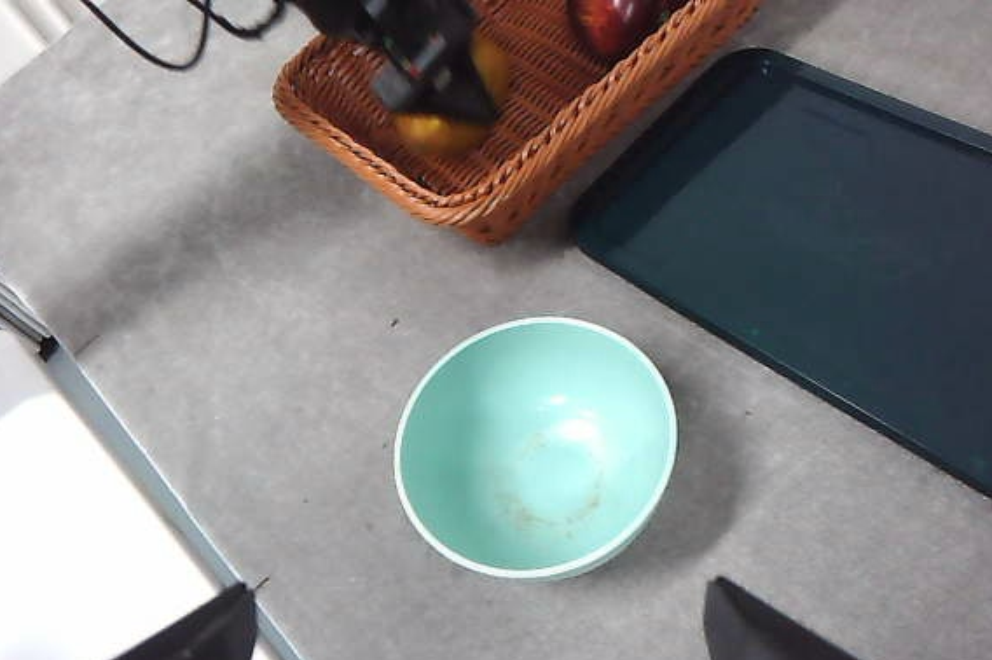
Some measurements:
For a narrow frame that holds only half the photo, left or right, which half should go in so the plate @ (816, 229) is included? right
Where would you grab the plate @ (816, 229), its right or left side, to pull it out toward the nearest side edge of the image? right
